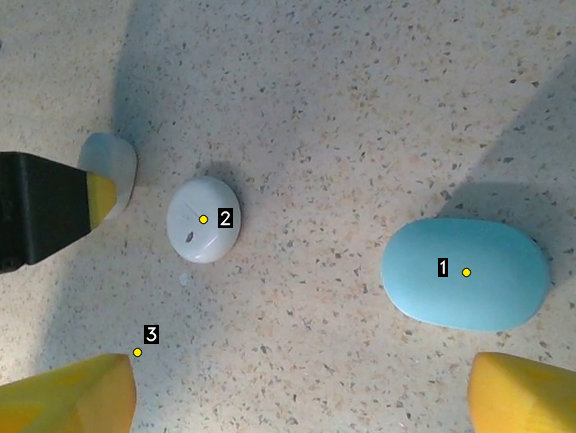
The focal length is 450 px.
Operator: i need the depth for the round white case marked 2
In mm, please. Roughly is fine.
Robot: 248 mm
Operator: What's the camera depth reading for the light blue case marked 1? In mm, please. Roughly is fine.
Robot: 161 mm
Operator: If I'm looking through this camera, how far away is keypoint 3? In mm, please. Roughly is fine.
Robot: 302 mm
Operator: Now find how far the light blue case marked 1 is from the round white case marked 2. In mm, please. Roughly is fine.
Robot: 141 mm
